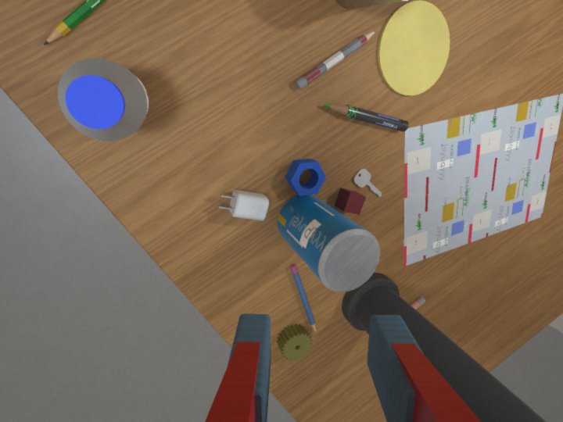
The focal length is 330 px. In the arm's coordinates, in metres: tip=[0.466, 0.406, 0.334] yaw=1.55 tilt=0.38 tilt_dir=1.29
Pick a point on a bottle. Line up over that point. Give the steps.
Bottle: at (102, 99)
Where the gripper would land: (201, 162)
Offset right in the picture: about -0.066 m
Offset up in the picture: about 0.066 m
Picture right, in the arm's axes = (cos(yaw), sin(yaw)) = (cos(1.55), sin(1.55)) = (0.021, 1.000)
Picture up, in the arm's axes = (-sin(yaw), cos(yaw)) = (-1.000, 0.021)
Move = offset right * picture right + offset up * picture up = -0.066 * (0.021, 1.000) + 0.066 * (-1.000, 0.021) = (-0.067, -0.065) m
New position = tip + move = (0.466, 0.406) + (-0.067, -0.065) = (0.399, 0.341) m
Distance to move = sqrt((-0.067)^2 + (-0.065)^2) = 0.093 m
Already lined up (within 0.02 m)? 0.093 >= 0.02, so no
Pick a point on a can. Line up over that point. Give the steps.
Can: at (328, 243)
Where the gripper would land: (201, 162)
Offset right in the picture: about 0.093 m
Offset up in the picture: about -0.057 m
Picture right, in the arm's axes = (cos(yaw), sin(yaw)) = (cos(1.55), sin(1.55)) = (0.021, 1.000)
Picture up, in the arm's axes = (-sin(yaw), cos(yaw)) = (-1.000, 0.021)
Move = offset right * picture right + offset up * picture up = 0.093 * (0.021, 1.000) + (-0.057) * (-1.000, 0.021) = (0.059, 0.092) m
New position = tip + move = (0.466, 0.406) + (0.059, 0.092) = (0.525, 0.498) m
Distance to move = sqrt(0.059^2 + 0.092^2) = 0.109 m
Already lined up (within 0.02 m)? 0.109 >= 0.02, so no
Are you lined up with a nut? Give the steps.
Nut: at (313, 180)
Where the gripper would land: (201, 162)
Offset right in the picture: about 0.128 m
Offset up in the picture: about -0.029 m
Picture right, in the arm's axes = (cos(yaw), sin(yaw)) = (cos(1.55), sin(1.55)) = (0.021, 1.000)
Picture up, in the arm's axes = (-sin(yaw), cos(yaw)) = (-1.000, 0.021)
Move = offset right * picture right + offset up * picture up = 0.128 * (0.021, 1.000) + (-0.029) * (-1.000, 0.021) = (0.032, 0.127) m
New position = tip + move = (0.466, 0.406) + (0.032, 0.127) = (0.498, 0.533) m
Distance to move = sqrt(0.032^2 + 0.127^2) = 0.131 m
Lined up (within 0.02 m)? 0.131 >= 0.02, so no
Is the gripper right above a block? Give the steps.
Block: at (349, 201)
Where the gripper would land: (201, 162)
Offset right in the picture: about 0.171 m
Offset up in the picture: about -0.055 m
Picture right, in the arm's axes = (cos(yaw), sin(yaw)) = (cos(1.55), sin(1.55)) = (0.021, 1.000)
Picture up, in the arm's axes = (-sin(yaw), cos(yaw)) = (-1.000, 0.021)
Move = offset right * picture right + offset up * picture up = 0.171 * (0.021, 1.000) + (-0.055) * (-1.000, 0.021) = (0.059, 0.170) m
New position = tip + move = (0.466, 0.406) + (0.059, 0.170) = (0.525, 0.576) m
Distance to move = sqrt(0.059^2 + 0.170^2) = 0.180 m
Lined up (within 0.02 m)? 0.180 >= 0.02, so no
